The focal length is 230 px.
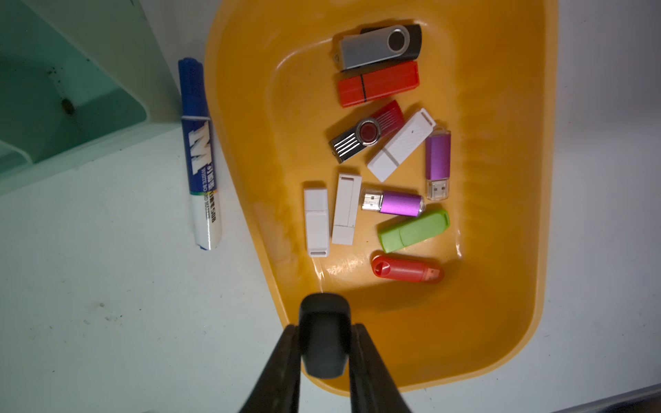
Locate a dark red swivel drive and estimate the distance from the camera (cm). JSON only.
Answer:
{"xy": [367, 131], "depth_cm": 16.6}

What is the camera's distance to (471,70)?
0.507ft

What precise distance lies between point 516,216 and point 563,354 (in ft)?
0.713

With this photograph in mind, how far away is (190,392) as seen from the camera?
0.830 feet

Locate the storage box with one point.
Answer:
[243, 150]

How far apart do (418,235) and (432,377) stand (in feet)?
0.325

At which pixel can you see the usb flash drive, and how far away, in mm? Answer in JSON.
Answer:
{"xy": [324, 310], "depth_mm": 84}

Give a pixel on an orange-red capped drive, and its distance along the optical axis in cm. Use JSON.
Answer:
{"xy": [379, 83], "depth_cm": 15.9}

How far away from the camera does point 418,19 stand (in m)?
0.154

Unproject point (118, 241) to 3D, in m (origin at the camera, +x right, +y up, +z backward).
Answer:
(-0.182, -0.030, -0.200)

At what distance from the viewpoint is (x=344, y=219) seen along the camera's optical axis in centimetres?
19.1

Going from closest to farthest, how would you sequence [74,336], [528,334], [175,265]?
[528,334] → [175,265] → [74,336]

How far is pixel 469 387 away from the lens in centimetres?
25.9

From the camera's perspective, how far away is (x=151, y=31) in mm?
156

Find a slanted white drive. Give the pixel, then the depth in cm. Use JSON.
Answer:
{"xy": [400, 145], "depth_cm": 17.0}

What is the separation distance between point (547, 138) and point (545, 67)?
0.109ft

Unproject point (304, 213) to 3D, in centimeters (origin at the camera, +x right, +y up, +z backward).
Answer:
(-1.9, -0.7, -19.0)

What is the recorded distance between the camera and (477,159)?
169 mm

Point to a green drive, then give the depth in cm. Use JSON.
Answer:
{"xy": [413, 231], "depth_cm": 19.1}

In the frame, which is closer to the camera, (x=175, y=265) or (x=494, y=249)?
(x=494, y=249)

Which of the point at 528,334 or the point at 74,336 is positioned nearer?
the point at 528,334

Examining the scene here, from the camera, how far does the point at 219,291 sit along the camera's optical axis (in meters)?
0.216

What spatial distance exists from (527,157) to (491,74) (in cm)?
5.3
